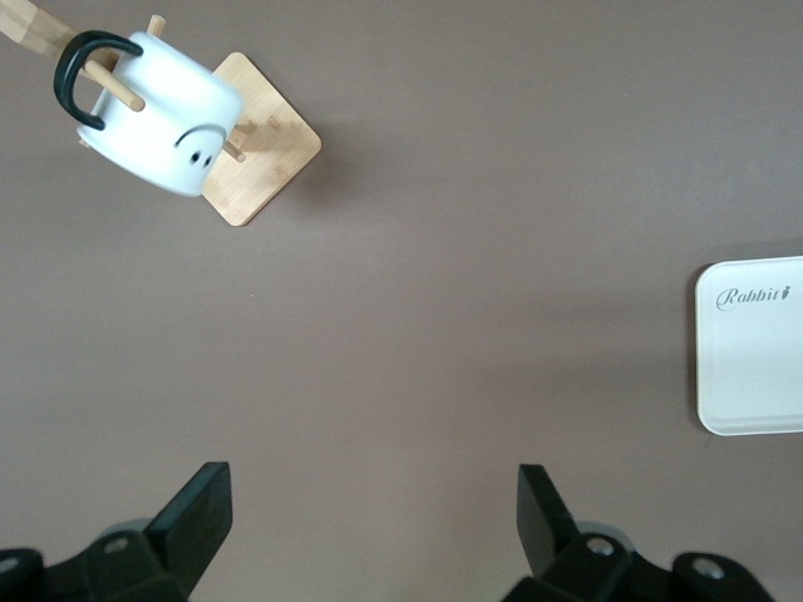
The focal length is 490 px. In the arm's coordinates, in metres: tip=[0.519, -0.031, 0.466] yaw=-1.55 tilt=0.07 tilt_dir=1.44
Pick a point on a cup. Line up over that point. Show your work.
Cup: at (157, 113)
Where the gripper would land: (424, 326)
Gap right in the picture ≈ -0.168 m
Gap up in the picture ≈ 0.183 m
Picture right, in the arm's axes = (cos(yaw), sin(yaw)) = (cos(-1.55), sin(-1.55)) = (0.021, -1.000)
Picture up, in the arm's axes = (-sin(yaw), cos(yaw)) = (1.000, 0.021)
Move = gap right * picture right + gap up * picture up = -0.168 * (0.021, -1.000) + 0.183 * (1.000, 0.021) = (0.179, 0.172) m
Goal = tip + move = (0.519, -0.031) + (0.179, 0.172) = (0.698, 0.141) m
Distance to move = sqrt(0.179^2 + 0.172^2) = 0.248 m
Already lined up (within 0.02 m)? 0.248 >= 0.02, so no
